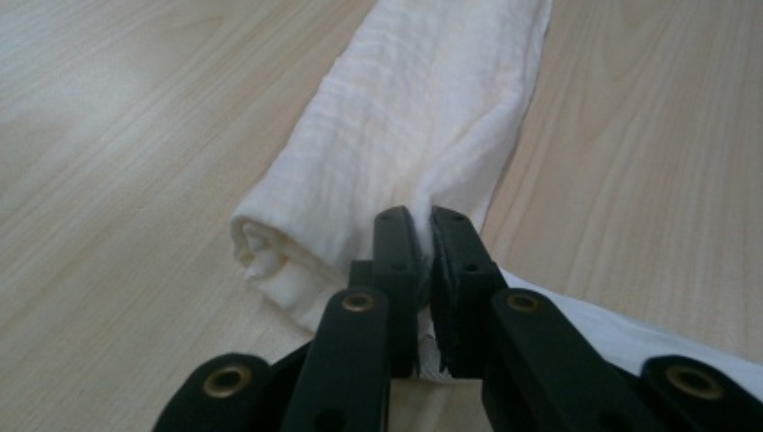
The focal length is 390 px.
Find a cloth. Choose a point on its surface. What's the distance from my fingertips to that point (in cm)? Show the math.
Where the fingertips would meet: pixel (417, 238), depth ≈ 11.2 cm
Cloth: pixel (396, 143), depth ≈ 12.6 cm
Forward = object depth - fingertip depth = 12.6 - 11.2 = 1.4 cm
Right of the fingertips ≈ -0.5 cm
Down from the fingertips ≈ -3.0 cm
Distance = √(forward² + right² + down²) = √(1.4² + (-0.5)² + (-3.0)²) = 3.3 cm
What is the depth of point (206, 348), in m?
0.11
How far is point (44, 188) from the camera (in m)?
0.13
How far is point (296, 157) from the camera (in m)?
0.11
